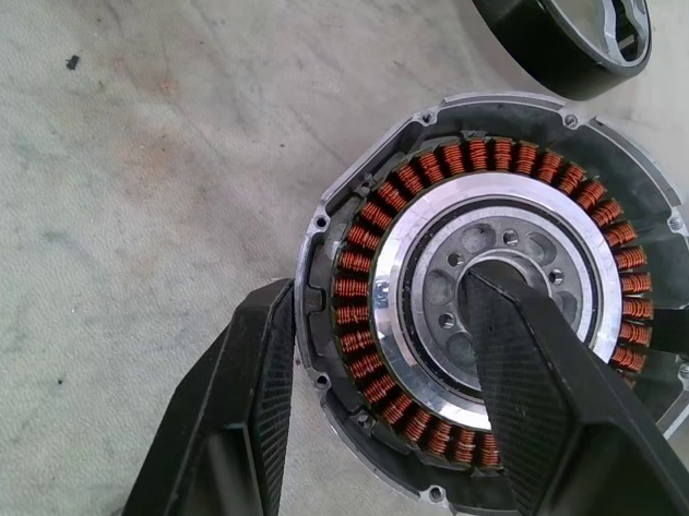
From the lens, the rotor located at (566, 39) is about 14.0 cm away.
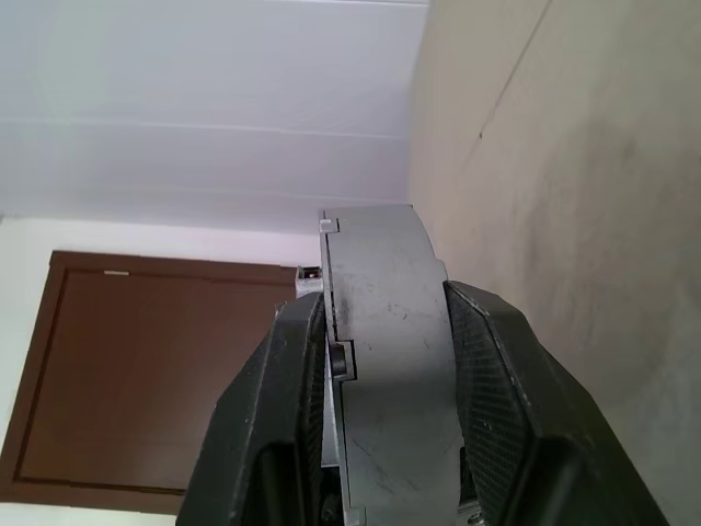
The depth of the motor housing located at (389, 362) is 8.5 cm.
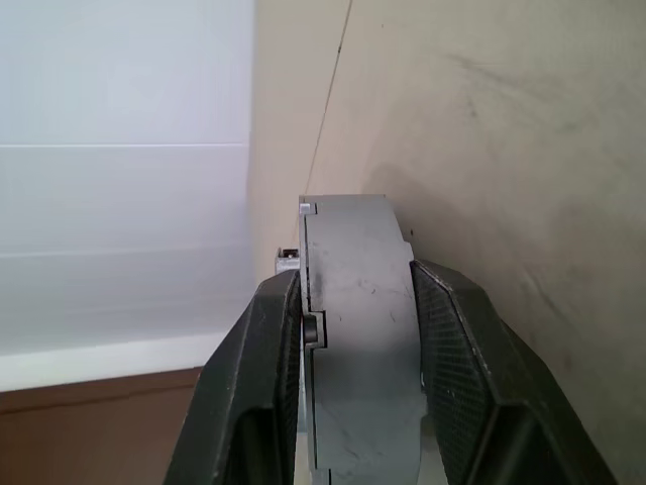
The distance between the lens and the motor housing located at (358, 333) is 8.2 cm.
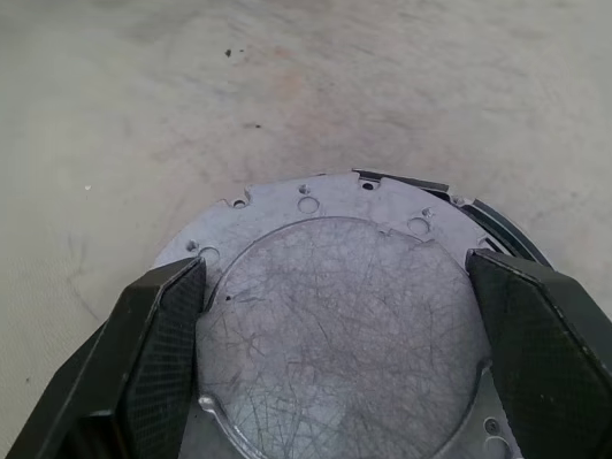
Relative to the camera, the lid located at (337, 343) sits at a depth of 9.2 cm.
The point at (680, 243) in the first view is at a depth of 11.0 cm.
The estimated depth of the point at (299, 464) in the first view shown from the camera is 10.8 cm.
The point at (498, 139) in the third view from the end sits 28.2 cm from the camera.
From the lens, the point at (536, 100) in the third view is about 8.5 cm away.
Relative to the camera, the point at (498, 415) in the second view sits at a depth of 6.7 cm.
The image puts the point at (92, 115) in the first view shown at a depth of 11.3 cm.
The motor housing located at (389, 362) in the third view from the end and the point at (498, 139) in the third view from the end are 23.9 cm apart.
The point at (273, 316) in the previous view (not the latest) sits 7.1 cm from the camera.
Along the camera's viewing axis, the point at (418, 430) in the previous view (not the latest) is 8.5 cm out.
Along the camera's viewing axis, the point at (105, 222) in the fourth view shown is 14.2 cm out.
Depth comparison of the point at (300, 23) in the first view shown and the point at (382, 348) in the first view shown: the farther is the point at (300, 23) in the first view shown.
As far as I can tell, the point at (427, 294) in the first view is 10.5 cm from the camera.
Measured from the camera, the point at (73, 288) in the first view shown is 10.5 cm away.
